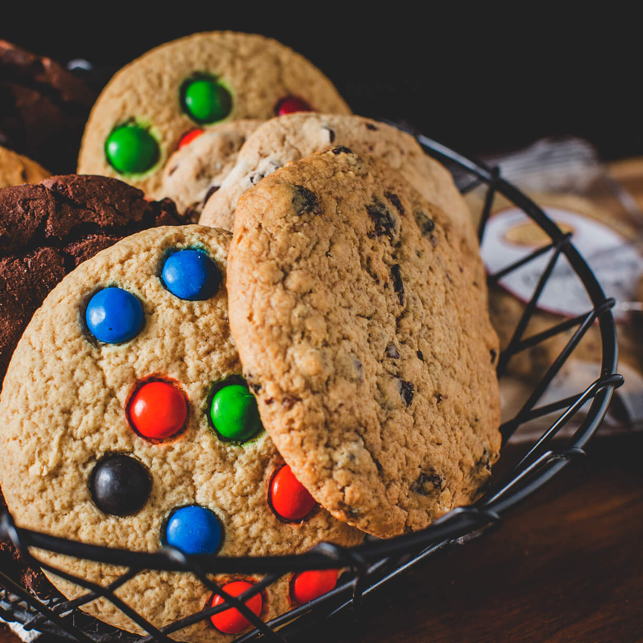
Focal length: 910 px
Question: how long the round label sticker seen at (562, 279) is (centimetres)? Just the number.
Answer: 5.0

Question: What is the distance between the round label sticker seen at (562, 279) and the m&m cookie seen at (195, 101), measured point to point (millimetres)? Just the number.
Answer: 125

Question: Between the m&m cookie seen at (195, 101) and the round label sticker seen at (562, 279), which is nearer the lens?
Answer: m&m cookie

